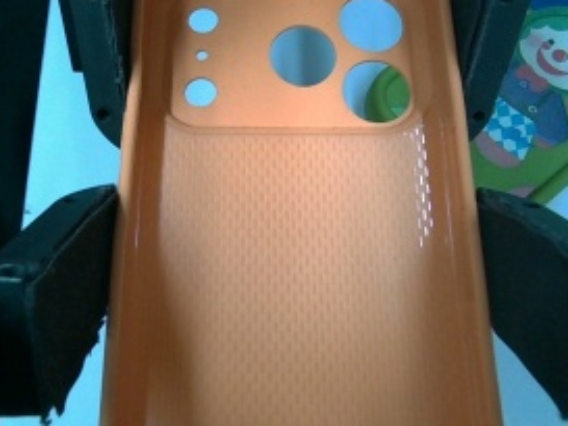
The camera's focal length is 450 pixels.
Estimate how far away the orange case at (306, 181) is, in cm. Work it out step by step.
Physical size ≈ 6.5 cm
Edge pixels: (121, 181), (471, 181)
Apparent size = 471 - 121 = 350 px
Distance from the camera = focal length × physical size / apparent size = 450 × 6.5 / 350 = 8.4 cm
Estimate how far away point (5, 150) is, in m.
0.251
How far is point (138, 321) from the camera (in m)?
0.083
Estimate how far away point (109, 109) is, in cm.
9.2
